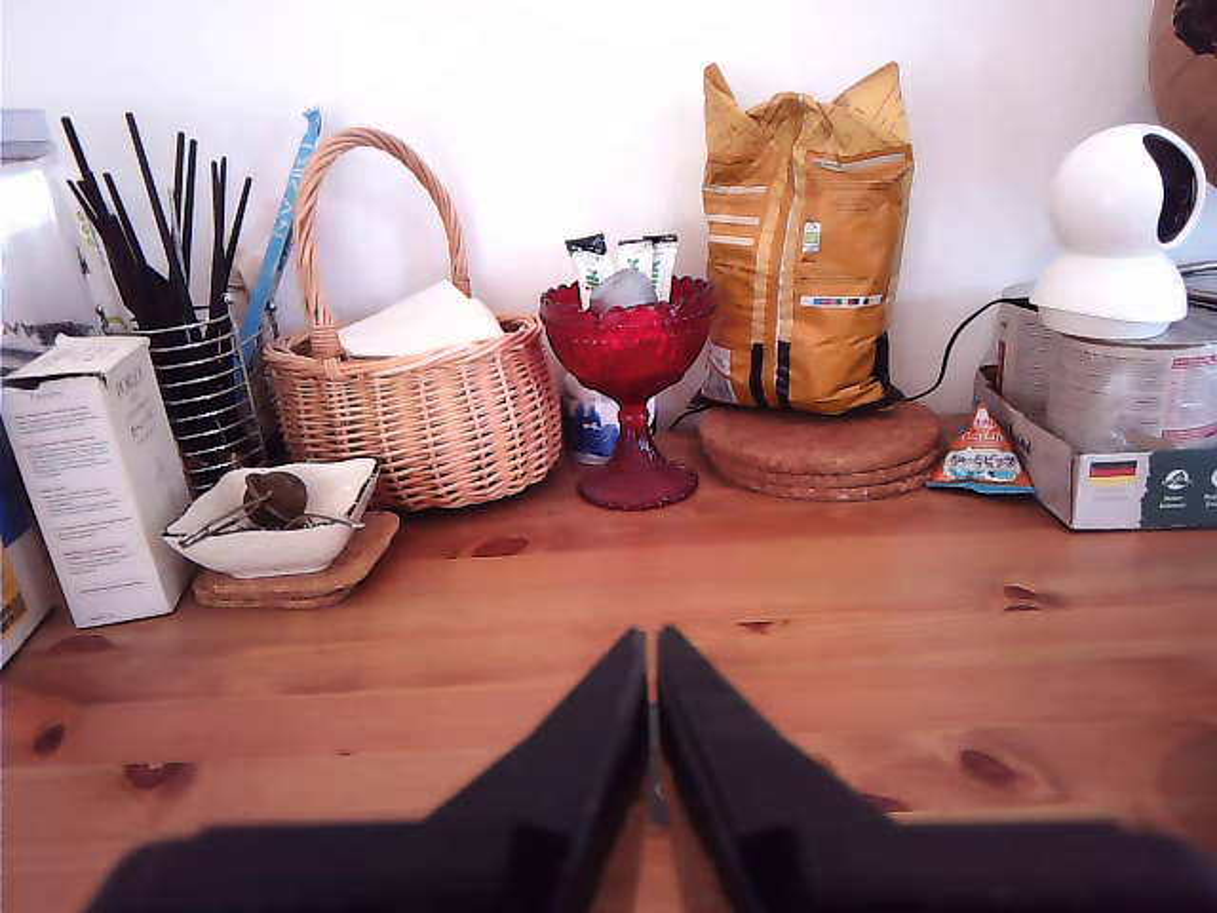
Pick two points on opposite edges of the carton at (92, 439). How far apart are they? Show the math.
True span ≈ 17.3 cm
Edges: (62, 336), (144, 618)
Apparent span = √((144 − 62)² + (618 − 336)²) = 294 px
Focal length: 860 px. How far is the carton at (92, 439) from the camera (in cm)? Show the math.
Depth = focal length × true span / apparent span = 860 × 17.3 / 294 = 50.6 cm
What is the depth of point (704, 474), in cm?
65.9
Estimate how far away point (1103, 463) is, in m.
0.516
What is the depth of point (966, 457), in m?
0.601
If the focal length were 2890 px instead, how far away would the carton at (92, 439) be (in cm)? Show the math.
Depth = focal length × true span / apparent span = 2890 × 17.3 / 294 = 170.1 cm
